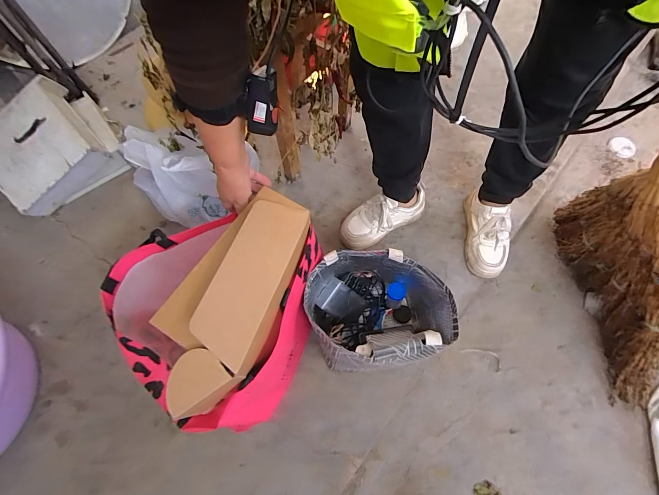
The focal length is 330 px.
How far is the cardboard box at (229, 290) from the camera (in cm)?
45.7
